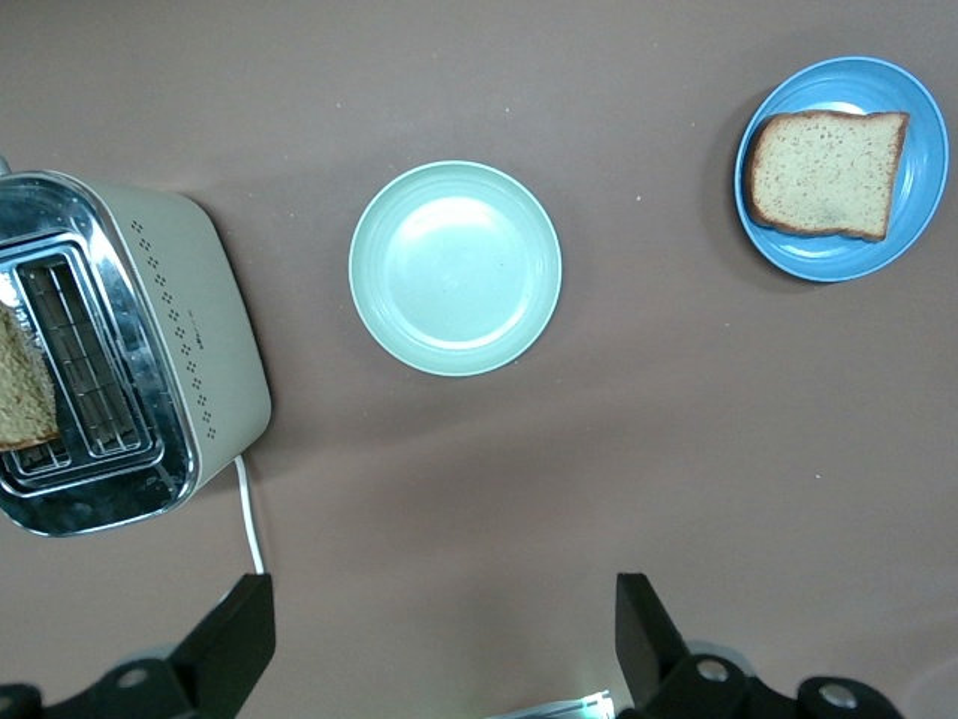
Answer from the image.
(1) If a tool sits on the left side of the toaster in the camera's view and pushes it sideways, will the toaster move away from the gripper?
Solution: no
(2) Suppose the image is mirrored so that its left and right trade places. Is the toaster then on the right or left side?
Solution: right
